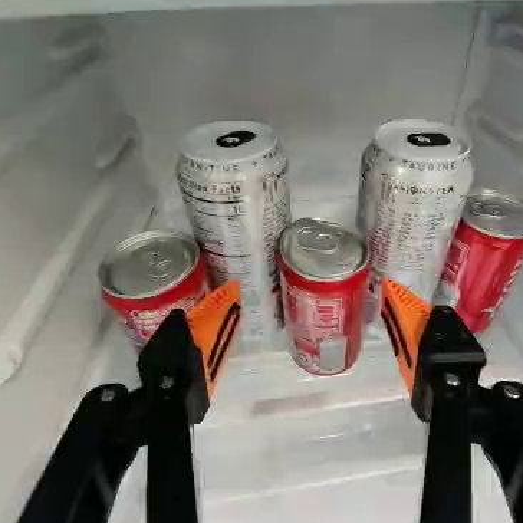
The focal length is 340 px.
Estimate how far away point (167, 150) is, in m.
0.392
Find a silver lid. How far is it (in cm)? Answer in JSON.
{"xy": [324, 249], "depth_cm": 20.2}
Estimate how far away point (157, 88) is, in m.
0.354
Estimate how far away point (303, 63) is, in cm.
36.6
